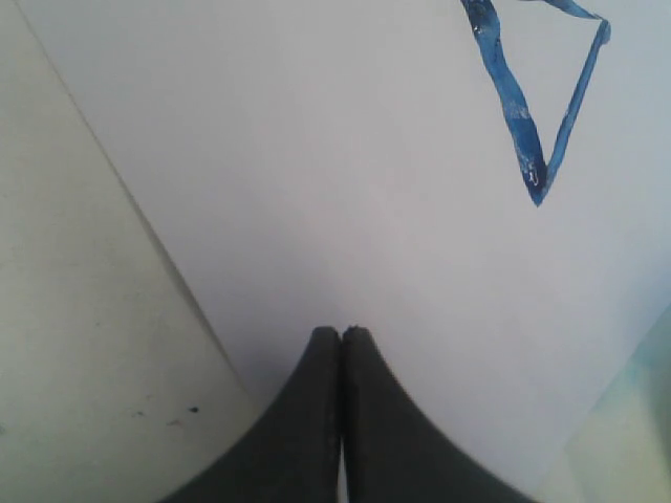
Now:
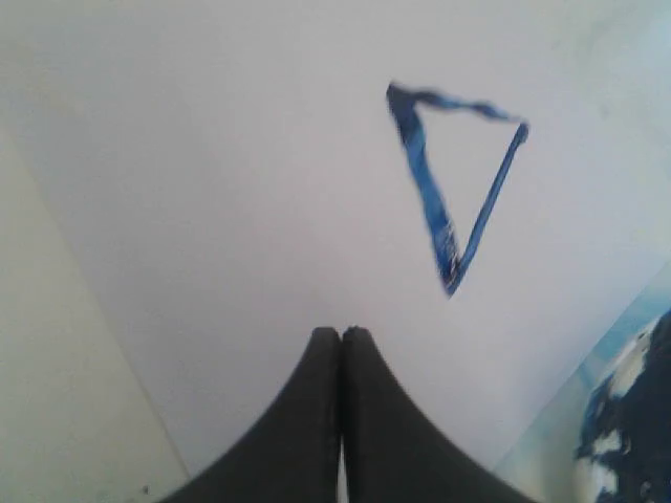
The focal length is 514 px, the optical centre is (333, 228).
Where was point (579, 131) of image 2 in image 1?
[663, 34]
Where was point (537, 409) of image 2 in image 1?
[638, 337]
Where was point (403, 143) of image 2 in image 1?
[474, 29]
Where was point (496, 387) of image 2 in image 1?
[593, 311]
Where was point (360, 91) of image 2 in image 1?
out of view
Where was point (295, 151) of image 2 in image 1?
[353, 27]
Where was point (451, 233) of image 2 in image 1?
[535, 135]
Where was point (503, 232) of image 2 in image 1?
[591, 138]
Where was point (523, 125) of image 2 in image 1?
[605, 22]
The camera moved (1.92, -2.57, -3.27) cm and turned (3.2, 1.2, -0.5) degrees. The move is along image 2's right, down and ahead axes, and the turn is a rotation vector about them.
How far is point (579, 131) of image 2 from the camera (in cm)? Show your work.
Same point in image 1: (663, 34)
Lens distortion: small
Corrected for the turn = (663, 34) rotated by (-3.2, -1.2, 0.5) degrees = (643, 71)
Disparity in x = 643 − 579 = 64 px
Pixels from centre = 643 − 333 = 310 px
Depth = (focal length × move right − pixels from centre × move ahead) / disparity = (514 × 1.92 − 310 × (-3.27)) / 64 = (986.88 − (-1013.7)) / 64 = 2000.58 / 64 = 31.3 cm
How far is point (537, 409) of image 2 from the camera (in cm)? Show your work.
Same point in image 1: (638, 337)
Lens distortion: small
Corrected for the turn = (638, 337) rotated by (-3.2, -1.2, 0.5) degrees = (627, 368)
Disparity in x = 627 − 537 = 90 px
Pixels from centre = 627 − 333 = 294 px
Depth = (focal length × move right − pixels from centre × move ahead) / disparity = (514 × 1.92 − 294 × (-3.27)) / 90 = (986.88 − (-961.38)) / 90 = 1948.26 / 90 = 21.6 cm
